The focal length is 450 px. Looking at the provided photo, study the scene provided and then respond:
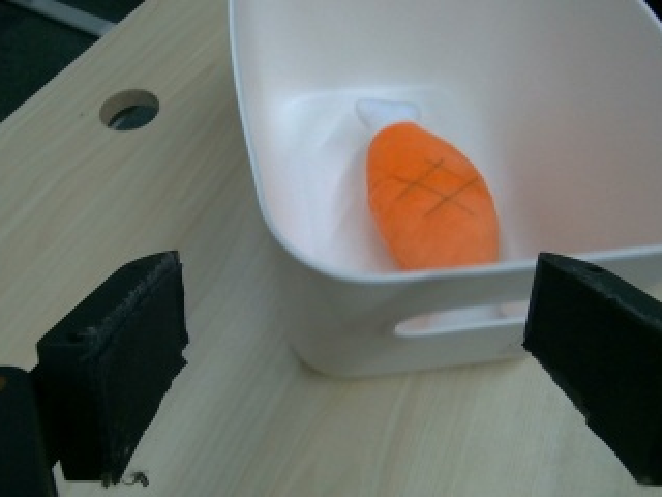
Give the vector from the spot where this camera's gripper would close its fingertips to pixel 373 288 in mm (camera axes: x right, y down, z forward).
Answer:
(7, 5, 27)

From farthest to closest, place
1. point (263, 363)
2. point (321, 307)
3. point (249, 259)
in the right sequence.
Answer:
point (249, 259)
point (263, 363)
point (321, 307)

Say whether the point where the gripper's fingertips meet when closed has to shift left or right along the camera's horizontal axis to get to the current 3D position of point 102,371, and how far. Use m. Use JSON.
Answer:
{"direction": "left", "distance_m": 0.039}

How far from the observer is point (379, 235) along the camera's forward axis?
31.3 centimetres

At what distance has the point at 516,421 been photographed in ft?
0.858

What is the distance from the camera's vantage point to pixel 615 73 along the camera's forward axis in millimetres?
235

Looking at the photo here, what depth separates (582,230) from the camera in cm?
25.9

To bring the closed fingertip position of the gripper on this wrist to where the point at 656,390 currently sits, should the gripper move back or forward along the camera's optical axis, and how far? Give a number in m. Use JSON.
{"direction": "back", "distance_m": 0.045}

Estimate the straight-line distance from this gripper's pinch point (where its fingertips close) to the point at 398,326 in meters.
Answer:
0.070

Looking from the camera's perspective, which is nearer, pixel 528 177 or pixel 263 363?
pixel 263 363

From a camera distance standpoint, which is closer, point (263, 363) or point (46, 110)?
point (263, 363)

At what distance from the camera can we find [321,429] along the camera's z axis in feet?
0.832

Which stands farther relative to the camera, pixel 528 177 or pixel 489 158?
pixel 489 158

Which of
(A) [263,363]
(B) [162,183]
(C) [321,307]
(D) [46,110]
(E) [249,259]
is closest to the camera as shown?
(C) [321,307]

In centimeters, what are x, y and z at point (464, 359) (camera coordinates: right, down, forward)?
(7.3, 6.1, 24.9)

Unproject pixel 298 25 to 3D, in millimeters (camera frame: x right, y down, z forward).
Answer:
(-24, -167, 335)

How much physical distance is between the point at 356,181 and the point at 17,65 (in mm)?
1498

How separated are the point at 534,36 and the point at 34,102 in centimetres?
39.0

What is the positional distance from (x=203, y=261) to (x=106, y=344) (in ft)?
0.796

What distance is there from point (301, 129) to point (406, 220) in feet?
0.411

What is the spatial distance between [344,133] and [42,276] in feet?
0.784

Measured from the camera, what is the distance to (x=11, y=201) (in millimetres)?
318

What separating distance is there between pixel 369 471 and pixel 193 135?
0.273 meters

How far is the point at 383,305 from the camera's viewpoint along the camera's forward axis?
15.4cm

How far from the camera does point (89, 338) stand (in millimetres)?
63

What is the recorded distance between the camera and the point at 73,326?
6.5 cm

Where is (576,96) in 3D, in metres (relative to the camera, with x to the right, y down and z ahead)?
(0.143, -0.089, 0.266)
